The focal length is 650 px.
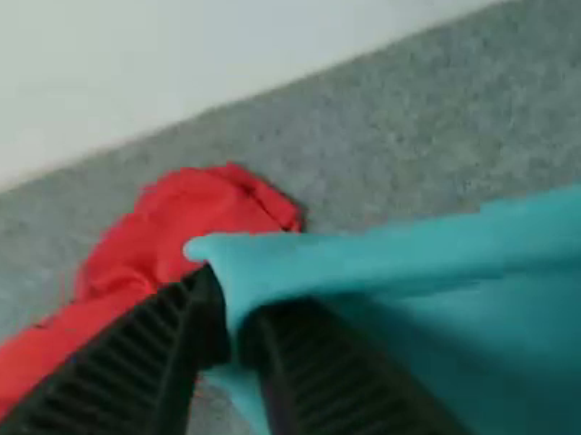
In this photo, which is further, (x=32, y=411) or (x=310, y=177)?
(x=310, y=177)

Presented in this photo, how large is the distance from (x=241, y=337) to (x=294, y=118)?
0.417 meters

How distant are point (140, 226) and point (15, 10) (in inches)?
7.56

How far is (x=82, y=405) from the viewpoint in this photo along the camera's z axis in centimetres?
9.2

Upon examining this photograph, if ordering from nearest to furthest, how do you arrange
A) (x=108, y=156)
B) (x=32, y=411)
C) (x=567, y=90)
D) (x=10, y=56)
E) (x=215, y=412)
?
(x=32, y=411), (x=215, y=412), (x=567, y=90), (x=10, y=56), (x=108, y=156)

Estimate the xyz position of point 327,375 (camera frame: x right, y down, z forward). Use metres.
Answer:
(0.006, 0.024, 0.101)

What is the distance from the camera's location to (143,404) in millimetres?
94

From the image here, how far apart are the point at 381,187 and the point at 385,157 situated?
27 mm

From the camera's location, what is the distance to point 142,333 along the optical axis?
108 millimetres

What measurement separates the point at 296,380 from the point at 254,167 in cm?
41.9

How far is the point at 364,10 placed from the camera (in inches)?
20.39

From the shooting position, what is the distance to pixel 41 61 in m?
0.514

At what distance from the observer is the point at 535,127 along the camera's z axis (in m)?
0.446

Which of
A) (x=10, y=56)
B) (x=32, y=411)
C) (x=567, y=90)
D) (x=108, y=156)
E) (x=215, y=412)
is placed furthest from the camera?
(x=108, y=156)

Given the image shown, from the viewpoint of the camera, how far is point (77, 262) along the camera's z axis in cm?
52.1

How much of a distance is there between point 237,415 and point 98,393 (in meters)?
0.321

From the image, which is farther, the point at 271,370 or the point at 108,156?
the point at 108,156

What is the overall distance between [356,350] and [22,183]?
0.569 m

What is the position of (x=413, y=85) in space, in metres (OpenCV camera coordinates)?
(0.096, -0.103, 0.505)

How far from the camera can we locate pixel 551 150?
0.432 meters

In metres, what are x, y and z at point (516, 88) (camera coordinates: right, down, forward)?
(0.163, -0.093, 0.470)

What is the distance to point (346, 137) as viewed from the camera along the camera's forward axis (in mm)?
499
